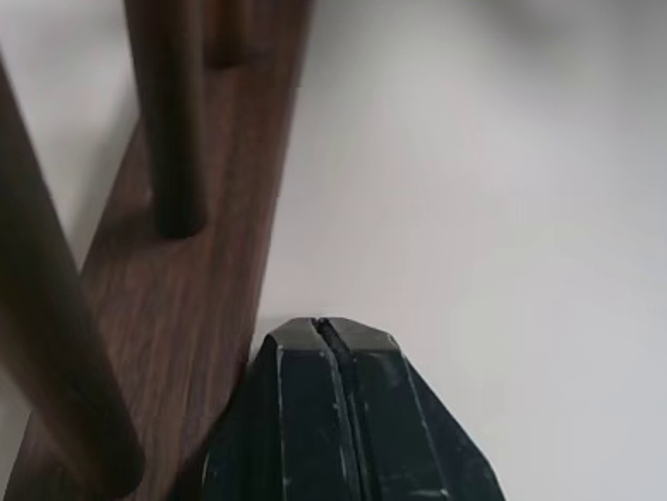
Assess if pixel (256, 259) is at a larger distance from the camera than pixel (354, 383). -> Yes.
Assess if pixel (294, 402) is at a larger distance from the camera than pixel (153, 158). -> No.
Assess if pixel (360, 275) is at a larger distance from the camera than pixel (292, 402). -> Yes.
Between pixel (294, 402) and pixel (360, 275), what's the distance (centimeters)? Round it. -> 5 cm.
